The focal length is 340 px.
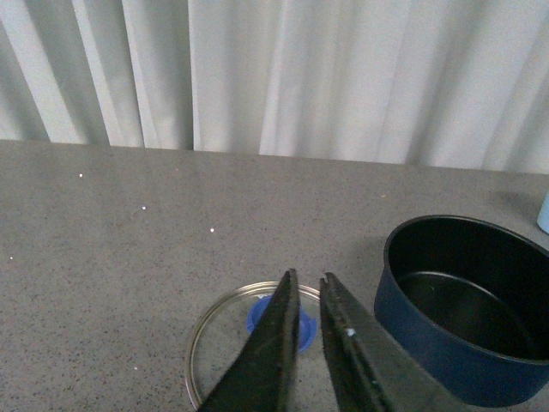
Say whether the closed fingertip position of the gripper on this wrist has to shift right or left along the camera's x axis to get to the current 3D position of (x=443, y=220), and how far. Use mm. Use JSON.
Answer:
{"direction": "right", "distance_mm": 172}

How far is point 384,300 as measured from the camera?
12.59 inches

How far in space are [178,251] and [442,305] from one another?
316 millimetres

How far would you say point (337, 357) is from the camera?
80 mm

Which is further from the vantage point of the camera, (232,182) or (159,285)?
(232,182)

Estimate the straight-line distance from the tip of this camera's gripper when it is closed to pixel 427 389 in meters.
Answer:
0.05

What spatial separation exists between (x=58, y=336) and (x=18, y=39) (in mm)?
520

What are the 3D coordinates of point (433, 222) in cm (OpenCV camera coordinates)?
(17.0, 1.2, 36.3)

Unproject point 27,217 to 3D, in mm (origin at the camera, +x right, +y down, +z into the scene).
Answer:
(-359, 9, 494)

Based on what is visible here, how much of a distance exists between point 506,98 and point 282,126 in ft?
1.23

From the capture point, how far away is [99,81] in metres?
0.59

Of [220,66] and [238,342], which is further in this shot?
[220,66]

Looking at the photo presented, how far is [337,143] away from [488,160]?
0.957 ft

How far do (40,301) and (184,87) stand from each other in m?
0.42

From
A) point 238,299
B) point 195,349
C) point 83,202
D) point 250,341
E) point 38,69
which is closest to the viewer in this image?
point 250,341

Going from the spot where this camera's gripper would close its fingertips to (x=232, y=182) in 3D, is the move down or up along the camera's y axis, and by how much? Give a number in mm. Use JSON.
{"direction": "up", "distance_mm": 71}

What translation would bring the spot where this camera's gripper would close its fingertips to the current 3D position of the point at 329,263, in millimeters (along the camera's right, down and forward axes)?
(60, 44, 322)

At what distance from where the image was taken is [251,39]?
1.819 feet

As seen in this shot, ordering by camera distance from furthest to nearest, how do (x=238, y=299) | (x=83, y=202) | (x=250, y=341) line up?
(x=83, y=202) → (x=238, y=299) → (x=250, y=341)

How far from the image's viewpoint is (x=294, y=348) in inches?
3.23

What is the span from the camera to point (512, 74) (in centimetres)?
53.3

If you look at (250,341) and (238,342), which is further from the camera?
(238,342)

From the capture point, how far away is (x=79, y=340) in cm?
32.9

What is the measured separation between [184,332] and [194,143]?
0.42 meters

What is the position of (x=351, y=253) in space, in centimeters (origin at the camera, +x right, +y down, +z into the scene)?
(10.0, 5.5, 44.2)

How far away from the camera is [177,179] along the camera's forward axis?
0.59m

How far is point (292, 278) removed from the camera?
9.3 centimetres
